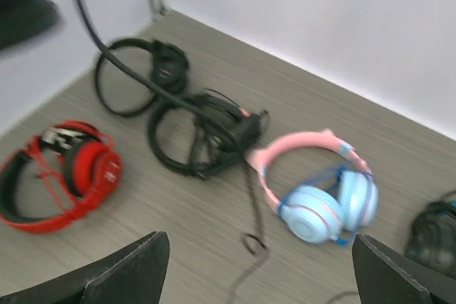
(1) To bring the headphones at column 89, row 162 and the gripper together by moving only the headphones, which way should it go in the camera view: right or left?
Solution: Right.
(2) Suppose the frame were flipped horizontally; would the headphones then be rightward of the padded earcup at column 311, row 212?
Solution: Yes.
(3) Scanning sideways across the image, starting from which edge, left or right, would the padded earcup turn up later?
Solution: Left.
